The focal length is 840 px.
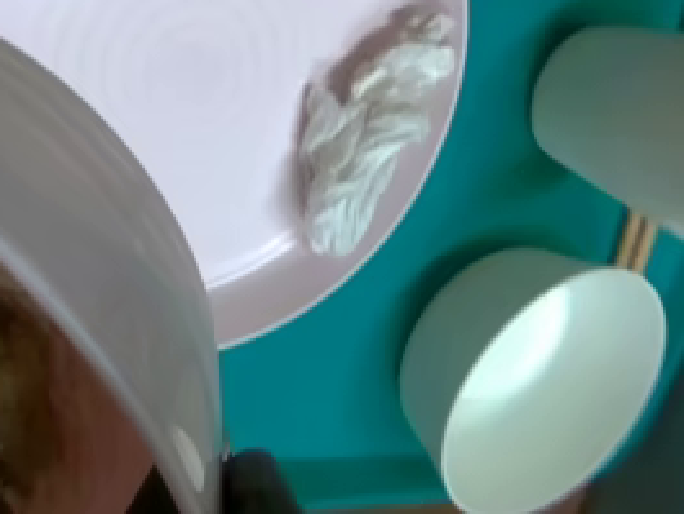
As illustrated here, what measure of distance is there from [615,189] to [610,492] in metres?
0.254

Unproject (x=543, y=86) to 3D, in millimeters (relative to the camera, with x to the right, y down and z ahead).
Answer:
(78, -68, 340)

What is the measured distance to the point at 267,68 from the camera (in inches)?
10.40

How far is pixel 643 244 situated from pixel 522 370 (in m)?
0.086

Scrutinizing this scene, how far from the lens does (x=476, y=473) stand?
377 millimetres

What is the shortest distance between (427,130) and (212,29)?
0.086 metres

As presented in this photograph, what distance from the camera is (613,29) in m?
0.336

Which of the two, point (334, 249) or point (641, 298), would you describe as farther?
point (641, 298)

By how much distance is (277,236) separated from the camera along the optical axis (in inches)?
11.60

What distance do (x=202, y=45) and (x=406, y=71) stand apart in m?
0.071

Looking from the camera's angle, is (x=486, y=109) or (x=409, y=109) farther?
(x=486, y=109)

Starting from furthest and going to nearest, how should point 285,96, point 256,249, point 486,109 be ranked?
point 486,109 → point 256,249 → point 285,96

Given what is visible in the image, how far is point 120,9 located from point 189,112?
1.60 inches

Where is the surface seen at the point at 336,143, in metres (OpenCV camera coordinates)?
(-0.002, -0.038, 0.279)

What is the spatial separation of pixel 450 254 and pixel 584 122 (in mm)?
77

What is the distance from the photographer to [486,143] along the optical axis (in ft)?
1.132

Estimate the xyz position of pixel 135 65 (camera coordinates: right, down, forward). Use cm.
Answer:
(-6.1, -5.7, 24.0)

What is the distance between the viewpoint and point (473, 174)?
0.349 m

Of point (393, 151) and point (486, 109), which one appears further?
point (486, 109)

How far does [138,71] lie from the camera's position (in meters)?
0.242

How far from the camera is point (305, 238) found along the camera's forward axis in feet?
0.966

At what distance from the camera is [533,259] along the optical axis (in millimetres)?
361

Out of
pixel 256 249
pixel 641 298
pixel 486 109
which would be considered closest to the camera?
pixel 256 249
